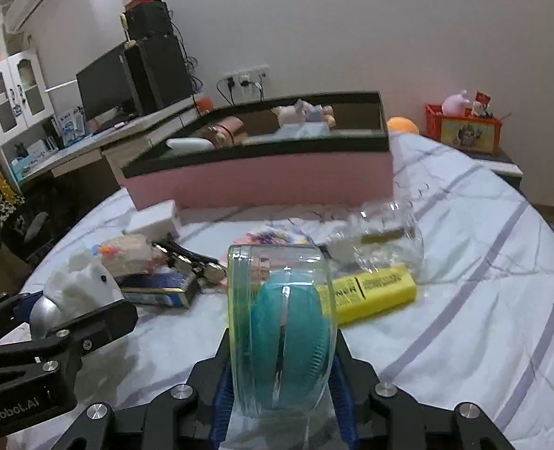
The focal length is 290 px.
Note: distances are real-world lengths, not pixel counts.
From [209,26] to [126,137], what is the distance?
71.3cm

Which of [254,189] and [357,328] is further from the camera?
[254,189]

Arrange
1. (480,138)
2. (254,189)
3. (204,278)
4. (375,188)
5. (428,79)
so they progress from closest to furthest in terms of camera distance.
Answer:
(204,278), (375,188), (254,189), (480,138), (428,79)

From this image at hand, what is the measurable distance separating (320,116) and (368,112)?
76mm

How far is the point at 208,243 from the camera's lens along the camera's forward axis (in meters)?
0.229

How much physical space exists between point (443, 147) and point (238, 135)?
0.276m

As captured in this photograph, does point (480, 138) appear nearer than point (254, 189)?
No

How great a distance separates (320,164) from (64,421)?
0.255m

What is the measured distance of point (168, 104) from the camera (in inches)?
48.00

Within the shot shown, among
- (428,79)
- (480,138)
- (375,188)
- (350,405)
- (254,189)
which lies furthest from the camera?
(428,79)

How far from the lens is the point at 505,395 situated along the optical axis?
3.15 inches

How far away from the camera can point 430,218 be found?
19.7 cm

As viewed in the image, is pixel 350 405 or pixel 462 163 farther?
pixel 462 163

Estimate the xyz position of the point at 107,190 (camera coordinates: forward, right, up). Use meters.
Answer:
(2.142, -1.426, 0.335)

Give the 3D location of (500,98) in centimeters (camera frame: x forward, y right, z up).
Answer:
(98.2, 105.6, 66.0)

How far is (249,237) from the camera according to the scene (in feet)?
0.613

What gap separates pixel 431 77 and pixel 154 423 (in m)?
1.459

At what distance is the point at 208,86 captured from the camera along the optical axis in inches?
55.22

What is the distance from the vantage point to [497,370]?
0.092 metres

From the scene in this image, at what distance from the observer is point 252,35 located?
118.9 cm

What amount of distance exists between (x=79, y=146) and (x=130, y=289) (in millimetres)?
1567

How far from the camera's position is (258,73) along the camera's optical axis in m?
1.300

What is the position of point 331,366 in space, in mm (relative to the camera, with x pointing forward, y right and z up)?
(86, 18, -46)
